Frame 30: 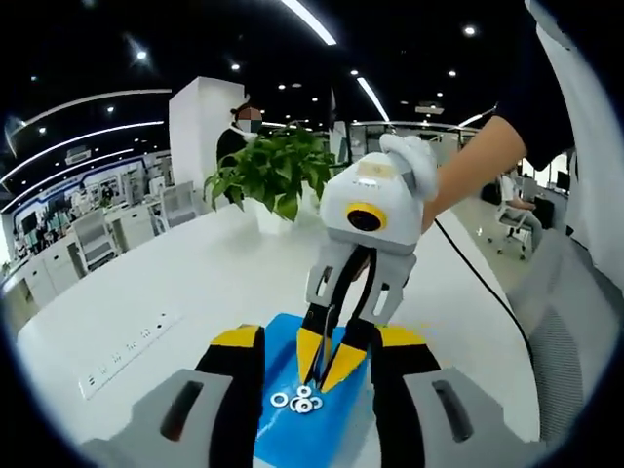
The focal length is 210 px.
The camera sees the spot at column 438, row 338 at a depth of 22 cm.
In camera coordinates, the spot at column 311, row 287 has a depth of 17 cm.
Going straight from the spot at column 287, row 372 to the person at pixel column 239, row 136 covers 136 cm.
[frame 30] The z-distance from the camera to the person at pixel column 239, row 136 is 118 cm.
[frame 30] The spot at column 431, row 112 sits 427 cm from the camera.
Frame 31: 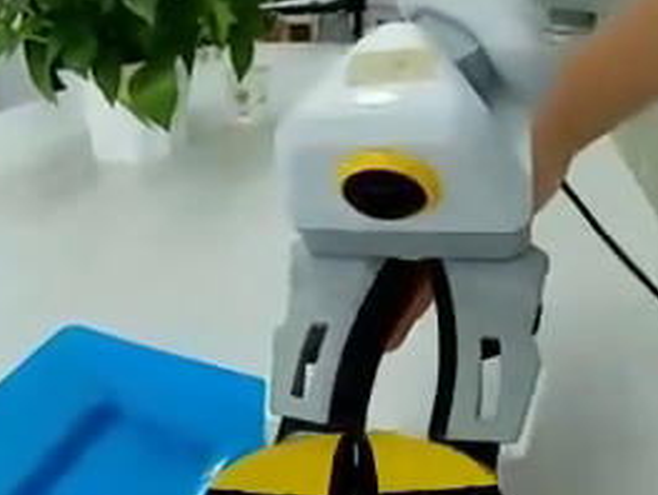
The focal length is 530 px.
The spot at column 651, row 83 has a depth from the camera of 20 cm.
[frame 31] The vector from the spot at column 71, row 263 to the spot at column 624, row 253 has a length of 46 cm.
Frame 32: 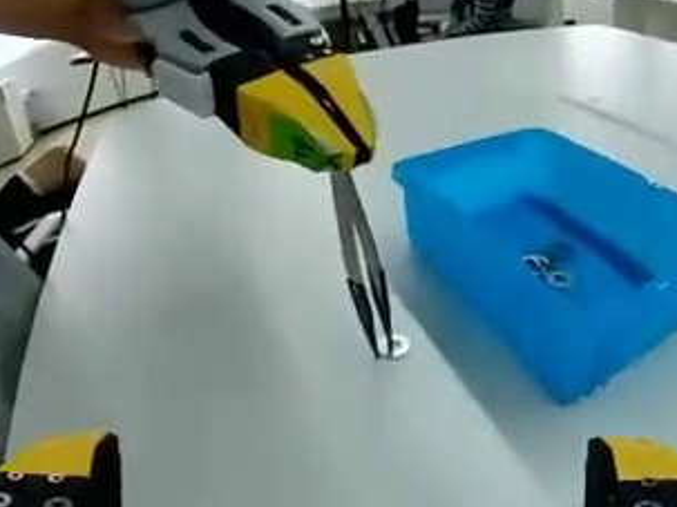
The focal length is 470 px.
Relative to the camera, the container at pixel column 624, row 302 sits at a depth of 15 cm.
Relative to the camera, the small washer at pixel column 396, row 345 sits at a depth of 23 cm.
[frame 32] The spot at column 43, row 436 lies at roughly 20 cm from the camera.
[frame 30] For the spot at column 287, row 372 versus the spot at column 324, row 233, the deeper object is the spot at column 324, row 233.
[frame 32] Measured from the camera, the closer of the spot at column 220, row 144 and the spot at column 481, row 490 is the spot at column 481, row 490.
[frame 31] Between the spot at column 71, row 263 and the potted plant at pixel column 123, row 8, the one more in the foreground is the spot at column 71, row 263.
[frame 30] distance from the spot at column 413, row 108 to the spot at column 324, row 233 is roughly 574 cm
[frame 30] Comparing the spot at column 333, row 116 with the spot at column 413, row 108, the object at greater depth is the spot at column 413, row 108.
